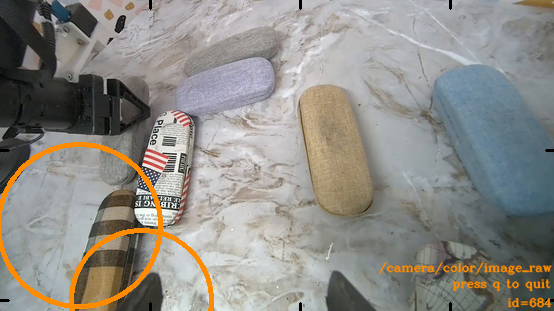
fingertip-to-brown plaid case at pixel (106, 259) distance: 236 millimetres
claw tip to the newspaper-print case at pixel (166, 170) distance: 236 millimetres
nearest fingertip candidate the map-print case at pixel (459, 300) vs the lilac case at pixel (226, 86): the map-print case
